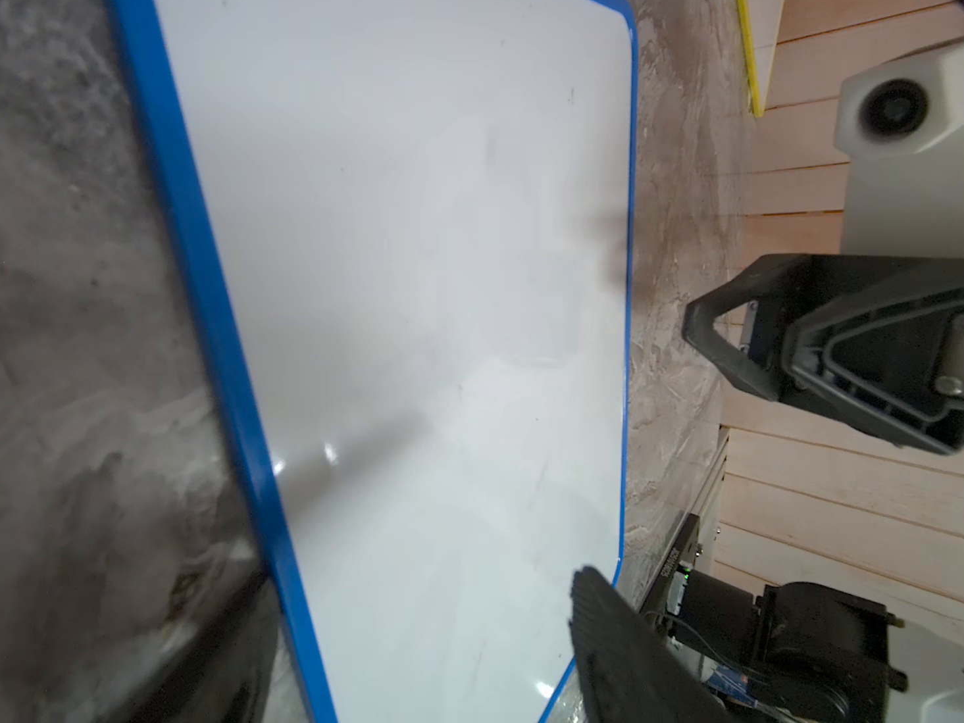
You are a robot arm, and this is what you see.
Query: If this photo were placed immediately to the left of another photo, would the blue strip at (131, 27) be closer to the join than to this photo's outer edge?
Result: No
Query: If the image gets a direction arrow showing which way the blue strip at (131, 27) must move to reach the gripper, does it point right or left?
Result: Right
